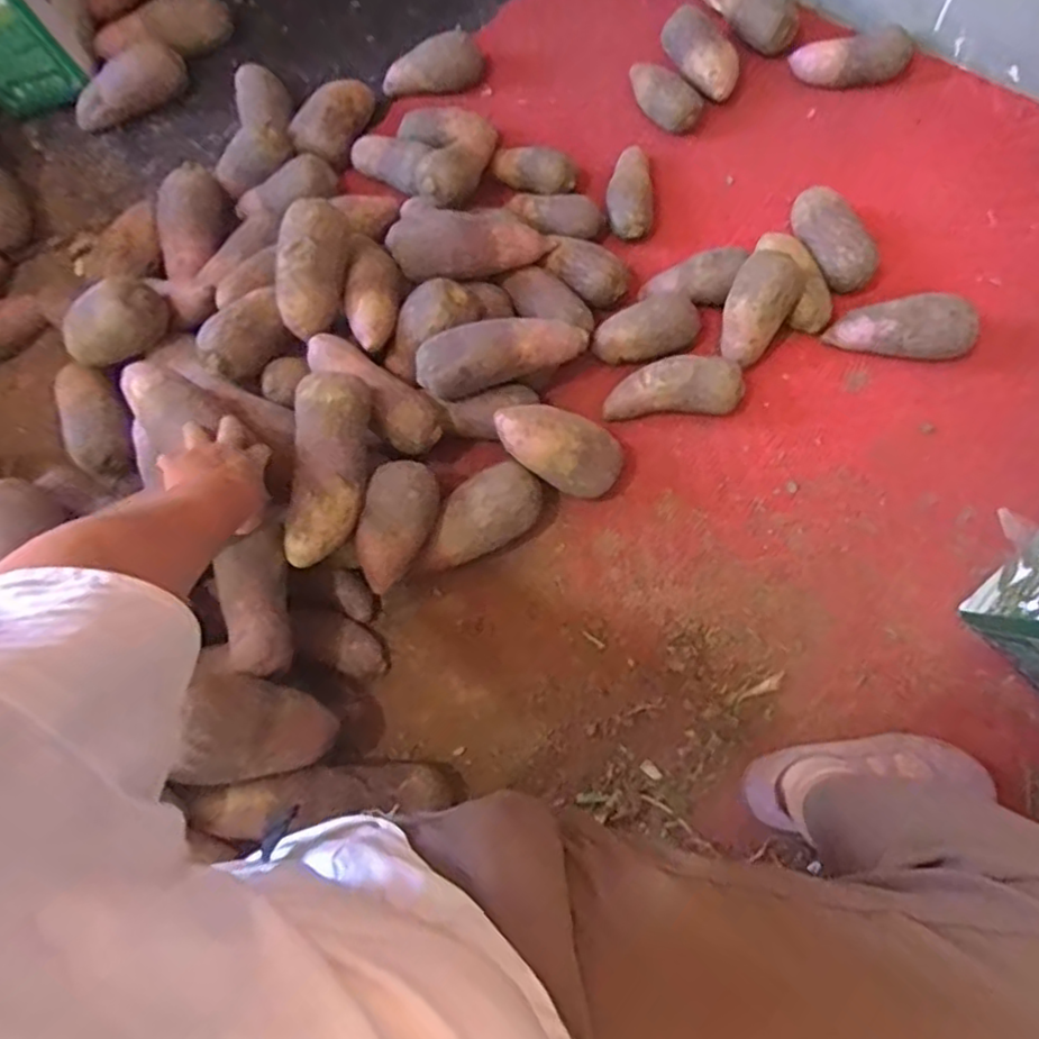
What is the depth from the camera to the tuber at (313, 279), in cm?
79.8
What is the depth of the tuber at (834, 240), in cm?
92.3
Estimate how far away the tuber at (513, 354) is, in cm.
82.6
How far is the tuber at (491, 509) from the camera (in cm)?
80.5
